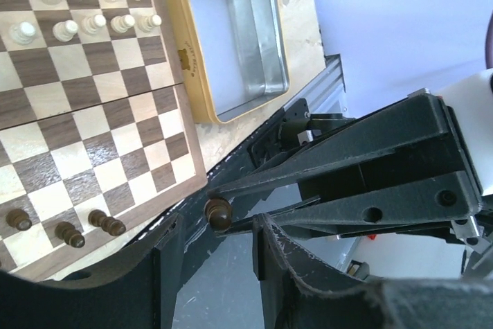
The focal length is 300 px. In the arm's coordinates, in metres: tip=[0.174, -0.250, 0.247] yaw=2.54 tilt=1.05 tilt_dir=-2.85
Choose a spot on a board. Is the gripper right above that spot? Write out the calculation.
Board: at (68, 150)
Spot straight below the gripper: (220, 218)
Gap right in the image ≈ 0.000 m
Gap up in the image ≈ 0.028 m
Image right, in the arm's axes = (cos(yaw), sin(yaw)) = (cos(2.54), sin(2.54)) = (-0.824, 0.566)
Image up, in the arm's axes = (-sin(yaw), cos(yaw)) = (-0.566, -0.824)
Move = gap right × image right + gap up × image up = 0.000 × (-0.824, 0.566) + 0.028 × (-0.566, -0.824) = (-0.016, -0.023) m
Goal = tip + move = (0.174, -0.250) + (-0.016, -0.023) = (0.158, -0.273) m
Length of the move = √((-0.016)² + (-0.023)²) = 0.028 m
Lined up (within 0.02 m)? 0.028 ≥ 0.02, so no
